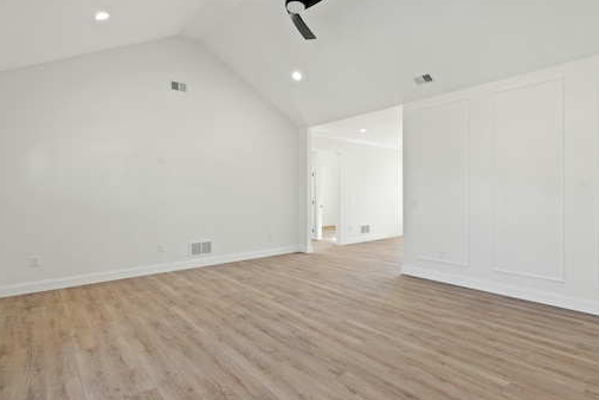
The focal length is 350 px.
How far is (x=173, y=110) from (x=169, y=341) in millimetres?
3996

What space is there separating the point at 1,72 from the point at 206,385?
4.78 m

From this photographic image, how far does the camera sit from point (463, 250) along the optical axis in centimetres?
465

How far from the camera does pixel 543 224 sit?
12.7 feet

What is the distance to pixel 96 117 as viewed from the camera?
530cm

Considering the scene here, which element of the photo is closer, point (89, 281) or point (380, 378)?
point (380, 378)

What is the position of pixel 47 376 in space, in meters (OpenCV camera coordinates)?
(-1.76, 1.25, 2.66)

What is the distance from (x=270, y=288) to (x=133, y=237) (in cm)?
238

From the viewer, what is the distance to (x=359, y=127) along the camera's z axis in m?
7.65

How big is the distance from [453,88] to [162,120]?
14.8 feet

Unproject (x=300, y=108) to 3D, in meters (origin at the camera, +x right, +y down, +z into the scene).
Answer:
(0.03, -1.75, 6.66)

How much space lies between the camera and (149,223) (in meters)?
5.77

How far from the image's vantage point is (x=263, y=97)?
6937 mm

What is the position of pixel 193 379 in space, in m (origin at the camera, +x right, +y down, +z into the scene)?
(-0.72, 1.24, 2.53)

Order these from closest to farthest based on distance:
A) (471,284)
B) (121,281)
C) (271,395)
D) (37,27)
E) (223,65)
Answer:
(271,395), (37,27), (471,284), (121,281), (223,65)

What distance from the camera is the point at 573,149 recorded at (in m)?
3.60

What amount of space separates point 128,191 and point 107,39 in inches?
83.5

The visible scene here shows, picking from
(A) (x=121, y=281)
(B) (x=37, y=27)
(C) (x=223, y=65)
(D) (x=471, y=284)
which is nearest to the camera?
(B) (x=37, y=27)

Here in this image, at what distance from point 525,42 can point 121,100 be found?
5.45m

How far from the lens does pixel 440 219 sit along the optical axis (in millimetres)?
4899

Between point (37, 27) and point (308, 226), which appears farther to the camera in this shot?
point (308, 226)

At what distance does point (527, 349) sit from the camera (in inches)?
109

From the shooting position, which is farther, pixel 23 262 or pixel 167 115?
pixel 167 115
